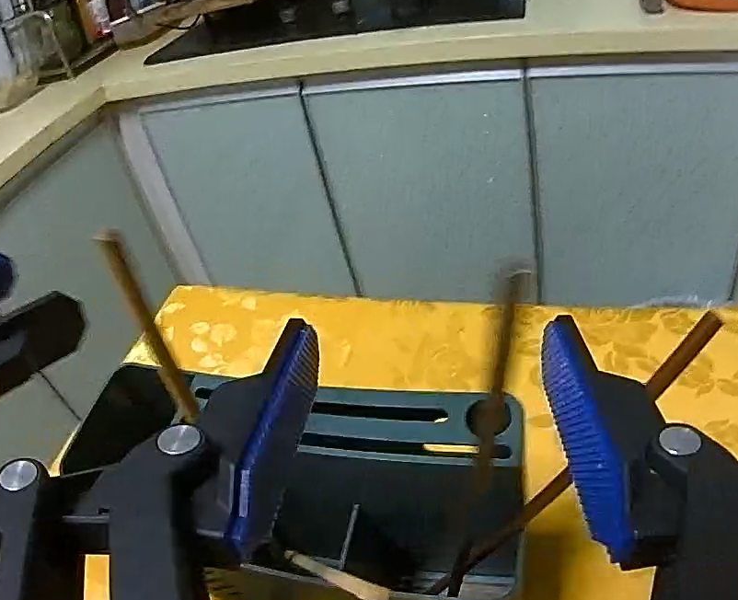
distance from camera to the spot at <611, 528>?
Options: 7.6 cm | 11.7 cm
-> 7.6 cm
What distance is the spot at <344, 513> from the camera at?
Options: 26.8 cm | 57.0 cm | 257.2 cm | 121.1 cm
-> 26.8 cm
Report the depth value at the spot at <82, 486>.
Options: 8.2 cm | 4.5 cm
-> 8.2 cm
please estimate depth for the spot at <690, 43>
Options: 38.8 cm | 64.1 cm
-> 64.1 cm
